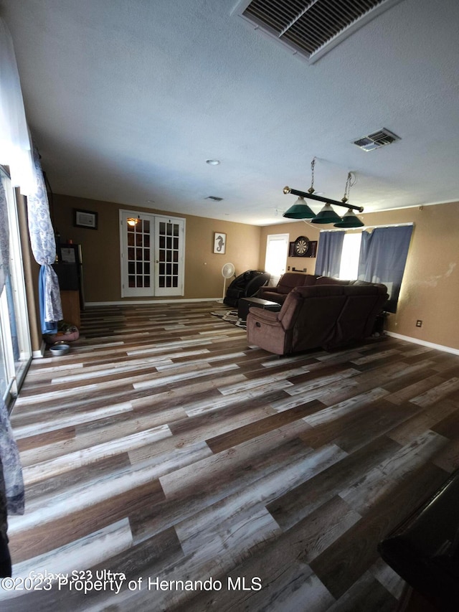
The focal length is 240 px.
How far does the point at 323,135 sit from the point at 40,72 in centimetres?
225

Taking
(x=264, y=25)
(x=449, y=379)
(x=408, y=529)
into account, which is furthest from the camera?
(x=449, y=379)

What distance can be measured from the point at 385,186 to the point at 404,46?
8.69 feet

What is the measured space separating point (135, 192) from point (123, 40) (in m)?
3.59

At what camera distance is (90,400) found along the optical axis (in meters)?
2.14

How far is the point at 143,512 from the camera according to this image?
126 cm

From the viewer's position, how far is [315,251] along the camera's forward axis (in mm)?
6230

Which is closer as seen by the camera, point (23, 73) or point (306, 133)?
point (23, 73)

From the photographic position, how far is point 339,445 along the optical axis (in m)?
1.79

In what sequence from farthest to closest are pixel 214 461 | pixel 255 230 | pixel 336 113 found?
pixel 255 230, pixel 336 113, pixel 214 461

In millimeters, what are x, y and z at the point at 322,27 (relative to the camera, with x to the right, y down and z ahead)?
(471, -1412, 1215)

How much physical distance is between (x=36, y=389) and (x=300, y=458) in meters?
2.42

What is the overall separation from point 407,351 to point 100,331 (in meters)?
5.12

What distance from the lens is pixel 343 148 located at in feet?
8.10

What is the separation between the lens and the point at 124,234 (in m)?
5.94

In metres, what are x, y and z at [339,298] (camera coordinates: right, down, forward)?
(1.59, -0.10, 3.47)

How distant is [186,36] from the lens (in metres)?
1.32

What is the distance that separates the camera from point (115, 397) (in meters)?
2.21

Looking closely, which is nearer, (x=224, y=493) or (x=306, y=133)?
(x=224, y=493)

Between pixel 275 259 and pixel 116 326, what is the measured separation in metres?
5.06

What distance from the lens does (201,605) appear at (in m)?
0.93

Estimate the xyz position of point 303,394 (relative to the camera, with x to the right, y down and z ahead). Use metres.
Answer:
(0.75, 0.90, 2.44)

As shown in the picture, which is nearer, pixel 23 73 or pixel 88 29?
pixel 88 29
